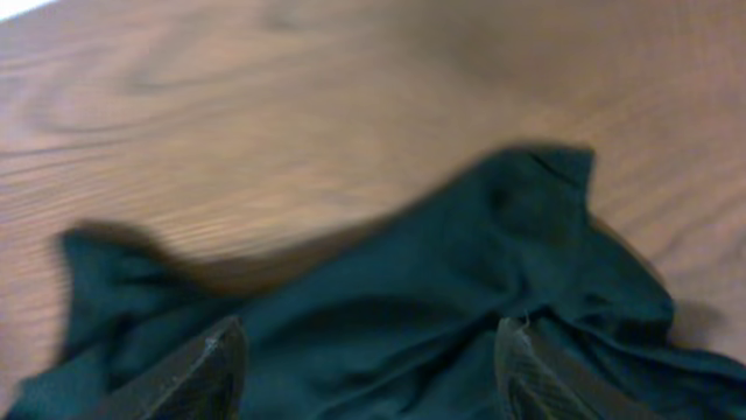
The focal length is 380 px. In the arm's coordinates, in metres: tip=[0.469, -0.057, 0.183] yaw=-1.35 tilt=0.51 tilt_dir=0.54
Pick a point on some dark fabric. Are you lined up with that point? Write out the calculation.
Dark fabric: pixel (371, 334)
Where the gripper would land: (414, 270)
Offset right in the image ≈ -0.030 m
Offset up in the image ≈ -0.047 m
Image right, in the arm's axes = (cos(yaw), sin(yaw)) = (cos(-1.35), sin(-1.35)) = (0.219, -0.976)
Image up, in the arm's axes = (-sin(yaw), cos(yaw)) = (0.976, 0.219)
Move = offset right * image right + offset up * image up = -0.030 * (0.219, -0.976) + (-0.047) * (0.976, 0.219) = (-0.052, 0.019) m
New position = tip + move = (0.469, -0.057) + (-0.052, 0.019) = (0.417, -0.038) m
Length of the move = sqrt((-0.052)^2 + 0.019^2) = 0.055 m
Lined up (within 0.02 m)? 0.055 >= 0.02, so no
